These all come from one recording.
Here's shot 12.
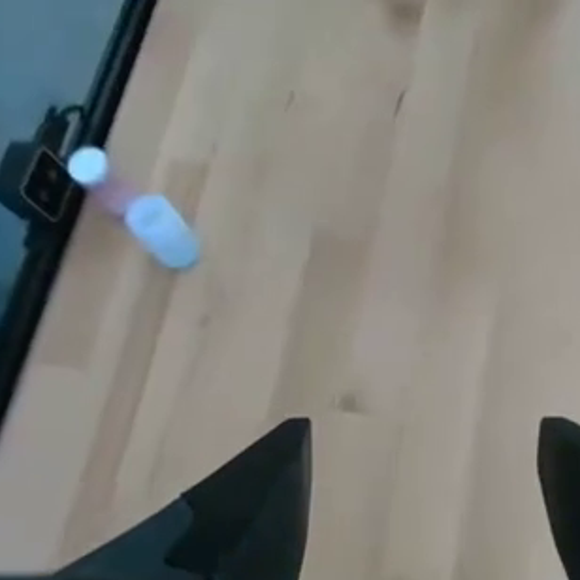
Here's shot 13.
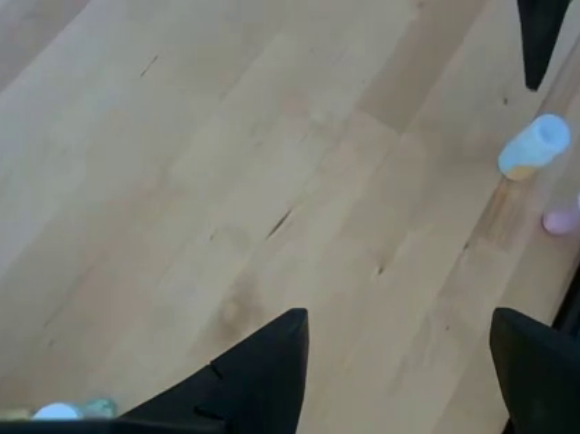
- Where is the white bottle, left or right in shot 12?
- left
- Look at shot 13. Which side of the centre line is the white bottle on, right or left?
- right
